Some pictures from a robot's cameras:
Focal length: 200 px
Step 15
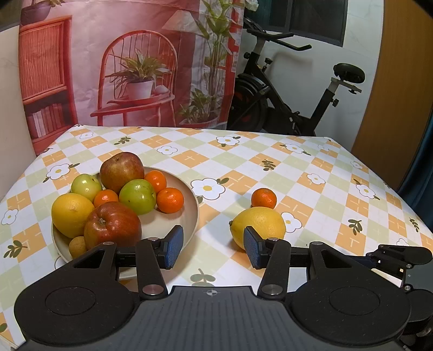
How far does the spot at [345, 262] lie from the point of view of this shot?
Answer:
0.068 meters.
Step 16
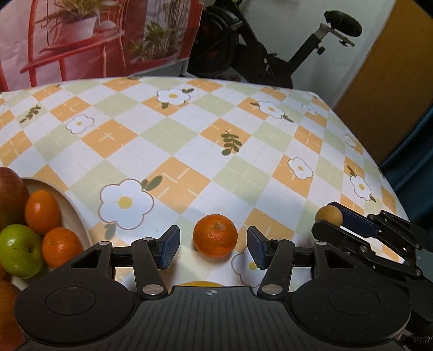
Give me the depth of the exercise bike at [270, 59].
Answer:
0.844 meters.
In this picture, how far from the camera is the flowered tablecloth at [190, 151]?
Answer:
0.243 meters.
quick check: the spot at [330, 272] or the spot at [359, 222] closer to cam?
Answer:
The spot at [330, 272].
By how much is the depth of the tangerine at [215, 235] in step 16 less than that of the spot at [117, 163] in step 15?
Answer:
0.094 meters.
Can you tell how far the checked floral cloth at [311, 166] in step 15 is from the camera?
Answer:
0.429 meters.
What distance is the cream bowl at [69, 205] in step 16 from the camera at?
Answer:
0.141 meters.
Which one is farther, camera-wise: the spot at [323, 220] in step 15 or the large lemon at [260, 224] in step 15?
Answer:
The spot at [323, 220] in step 15.
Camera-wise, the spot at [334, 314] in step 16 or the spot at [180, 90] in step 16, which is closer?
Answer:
The spot at [334, 314] in step 16.
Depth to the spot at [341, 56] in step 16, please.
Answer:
0.881 meters.
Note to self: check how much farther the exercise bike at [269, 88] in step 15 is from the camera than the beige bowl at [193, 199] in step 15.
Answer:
0.972 meters.
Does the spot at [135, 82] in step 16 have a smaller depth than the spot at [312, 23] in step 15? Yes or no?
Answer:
Yes.
